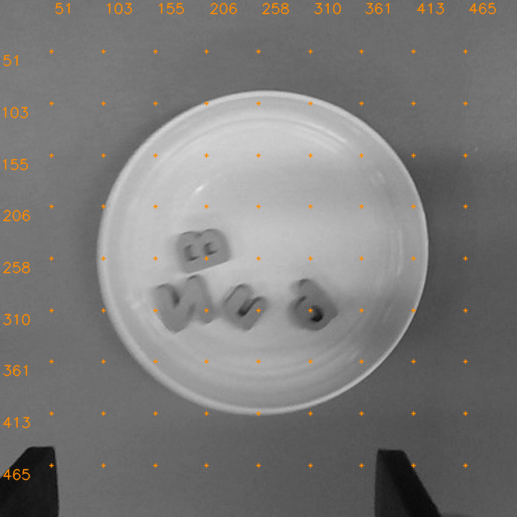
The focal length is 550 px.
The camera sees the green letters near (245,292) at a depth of 0.35 meters.
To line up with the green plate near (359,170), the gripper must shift right.
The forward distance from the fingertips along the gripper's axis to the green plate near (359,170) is 0.19 meters.
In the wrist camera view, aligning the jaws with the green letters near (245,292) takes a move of 0.01 meters right and 0.03 meters up.
